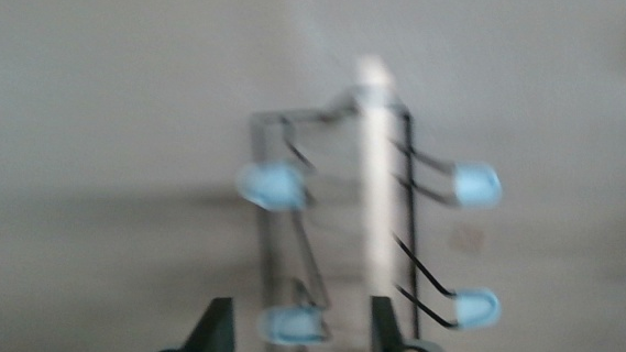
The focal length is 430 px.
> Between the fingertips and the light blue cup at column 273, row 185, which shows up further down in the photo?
the fingertips
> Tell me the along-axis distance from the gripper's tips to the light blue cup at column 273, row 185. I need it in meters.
0.184 m
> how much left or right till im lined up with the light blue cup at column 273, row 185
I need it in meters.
0.035 m to the left
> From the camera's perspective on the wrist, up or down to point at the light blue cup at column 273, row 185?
up
